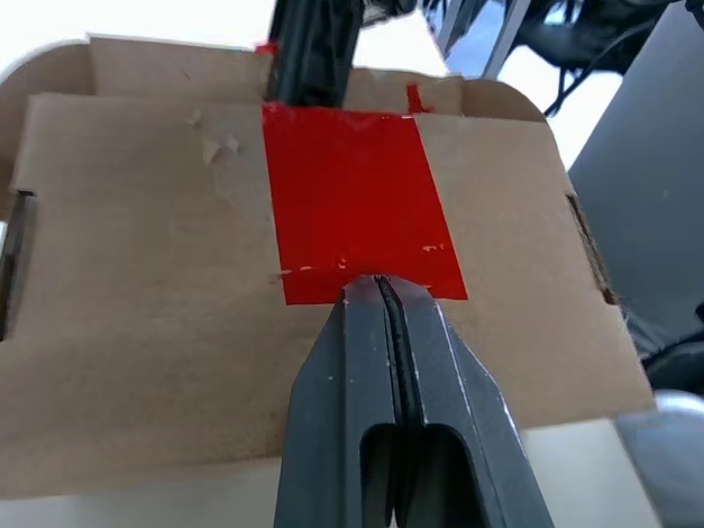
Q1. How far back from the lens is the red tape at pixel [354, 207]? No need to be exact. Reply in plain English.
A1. The red tape at pixel [354, 207] sits about 0.12 m away.

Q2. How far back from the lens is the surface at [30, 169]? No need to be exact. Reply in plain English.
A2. The surface at [30, 169] sits about 0.10 m away.

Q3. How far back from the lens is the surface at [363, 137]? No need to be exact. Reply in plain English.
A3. The surface at [363, 137] sits about 0.13 m away.

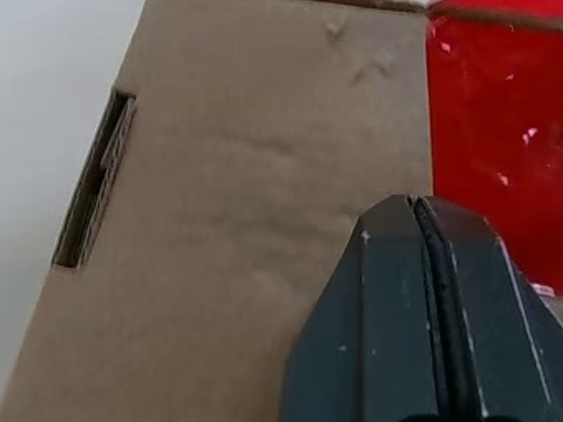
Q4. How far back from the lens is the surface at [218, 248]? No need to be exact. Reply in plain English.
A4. The surface at [218, 248] sits about 0.10 m away.

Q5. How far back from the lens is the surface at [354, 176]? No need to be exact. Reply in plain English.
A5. The surface at [354, 176] sits about 0.10 m away.

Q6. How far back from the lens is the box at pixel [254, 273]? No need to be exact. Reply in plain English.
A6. The box at pixel [254, 273] sits about 0.10 m away.

